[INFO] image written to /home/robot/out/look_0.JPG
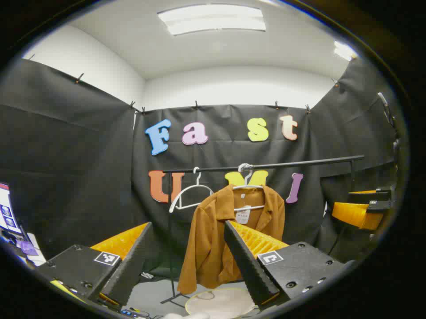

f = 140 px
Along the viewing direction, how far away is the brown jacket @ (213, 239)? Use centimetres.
40 cm
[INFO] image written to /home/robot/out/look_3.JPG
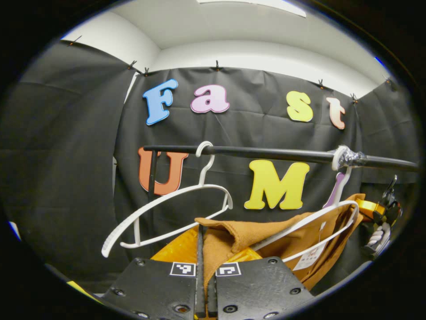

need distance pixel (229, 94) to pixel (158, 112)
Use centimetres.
40 cm
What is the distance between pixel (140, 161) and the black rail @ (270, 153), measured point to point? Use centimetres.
73 cm
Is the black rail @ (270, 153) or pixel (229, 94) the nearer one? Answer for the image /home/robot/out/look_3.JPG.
The black rail @ (270, 153)
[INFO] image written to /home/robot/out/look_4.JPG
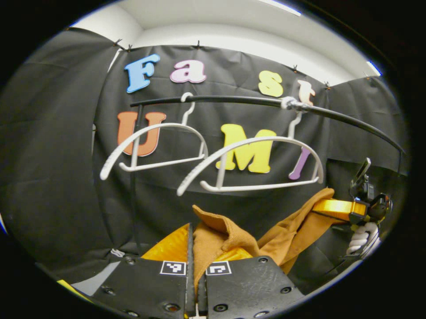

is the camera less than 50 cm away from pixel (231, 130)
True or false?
False
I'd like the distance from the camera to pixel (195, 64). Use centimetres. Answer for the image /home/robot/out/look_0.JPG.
173 cm
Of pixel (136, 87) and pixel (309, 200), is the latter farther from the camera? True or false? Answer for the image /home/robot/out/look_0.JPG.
False
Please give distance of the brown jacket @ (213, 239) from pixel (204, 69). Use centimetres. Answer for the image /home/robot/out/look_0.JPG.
231 cm
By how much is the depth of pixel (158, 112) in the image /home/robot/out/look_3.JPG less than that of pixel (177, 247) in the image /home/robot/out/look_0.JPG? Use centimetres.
18 cm
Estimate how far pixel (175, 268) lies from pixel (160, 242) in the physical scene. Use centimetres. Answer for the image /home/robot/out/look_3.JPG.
81 cm
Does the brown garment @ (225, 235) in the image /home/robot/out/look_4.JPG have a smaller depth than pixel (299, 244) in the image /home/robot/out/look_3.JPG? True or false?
True
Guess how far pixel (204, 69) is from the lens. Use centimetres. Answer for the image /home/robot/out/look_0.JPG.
178 cm
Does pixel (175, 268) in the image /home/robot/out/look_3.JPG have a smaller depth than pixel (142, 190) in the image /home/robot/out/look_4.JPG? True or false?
True
